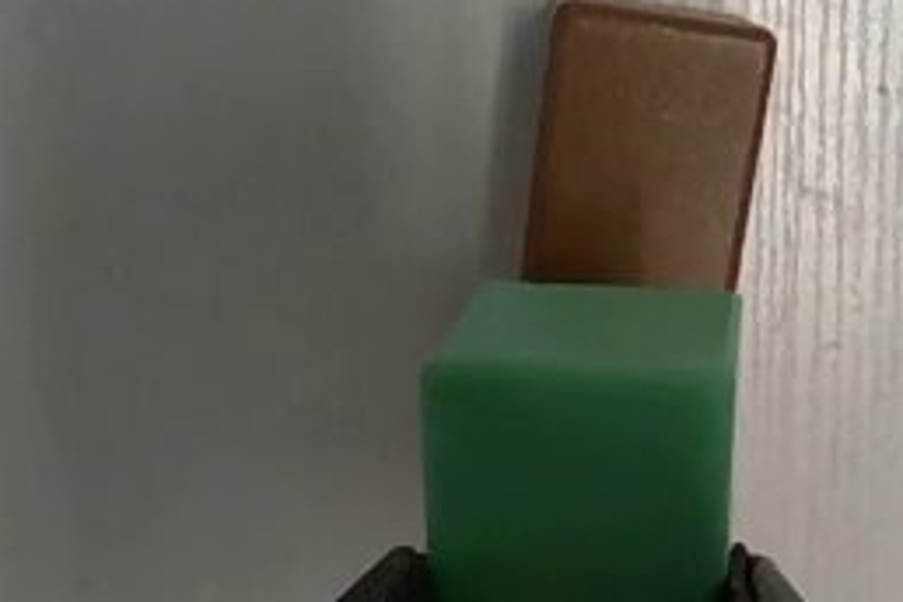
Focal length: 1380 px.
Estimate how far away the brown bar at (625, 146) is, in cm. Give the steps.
Actual size ≈ 2.9 cm
Endpoints: (540, 136), (758, 163)
Apparent size = √((758 - 540)² + (163 - 136)²) = 220 px
Depth = focal length · actual size / apparent size = 1380 · 2.9 / 220 = 18.2 cm
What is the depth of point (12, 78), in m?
0.201
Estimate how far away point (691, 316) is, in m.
0.146
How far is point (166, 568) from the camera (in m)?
0.230
